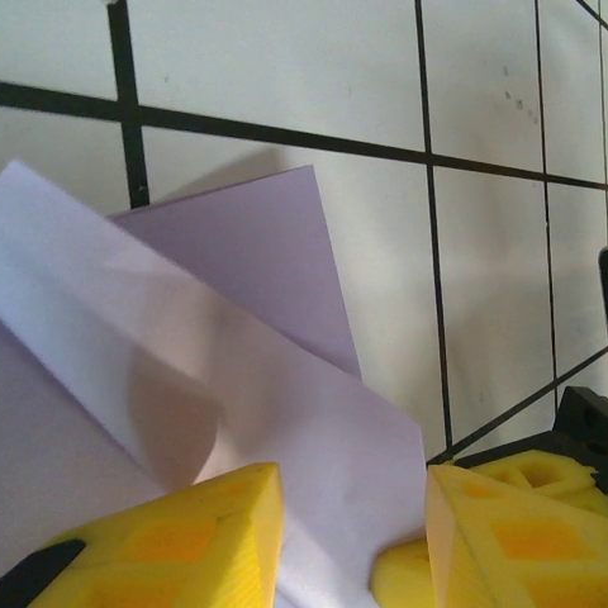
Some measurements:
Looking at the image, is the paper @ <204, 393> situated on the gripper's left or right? Pretty sure it's left.
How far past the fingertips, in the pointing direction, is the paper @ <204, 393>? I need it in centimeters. I'd say 1.6 centimeters.
